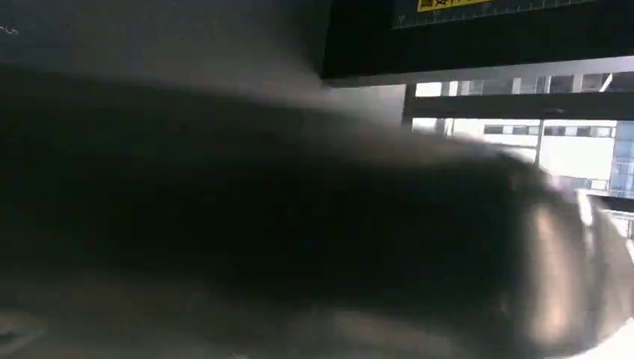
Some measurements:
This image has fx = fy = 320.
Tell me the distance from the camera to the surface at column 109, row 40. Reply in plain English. Maybe 0.206 m.
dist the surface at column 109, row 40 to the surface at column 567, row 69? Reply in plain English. Just about 0.376 m.
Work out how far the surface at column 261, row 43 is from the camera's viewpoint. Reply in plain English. I'd estimate 0.324 m.
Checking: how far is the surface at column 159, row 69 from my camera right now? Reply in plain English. About 0.237 m.
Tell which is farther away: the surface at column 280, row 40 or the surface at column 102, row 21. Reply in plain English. The surface at column 280, row 40 is farther.
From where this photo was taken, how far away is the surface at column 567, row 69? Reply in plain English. I'd say 0.296 m.
